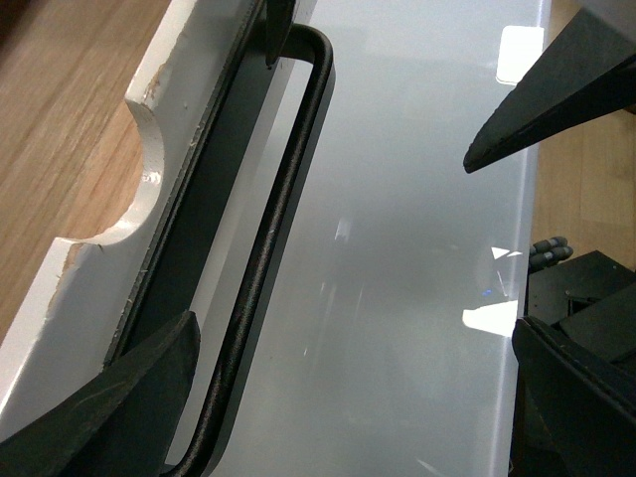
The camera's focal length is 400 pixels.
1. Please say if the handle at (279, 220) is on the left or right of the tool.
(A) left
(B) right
(A) left
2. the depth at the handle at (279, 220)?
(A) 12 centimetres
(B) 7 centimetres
(A) 12 centimetres
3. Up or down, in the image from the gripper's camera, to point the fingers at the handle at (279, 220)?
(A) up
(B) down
(A) up
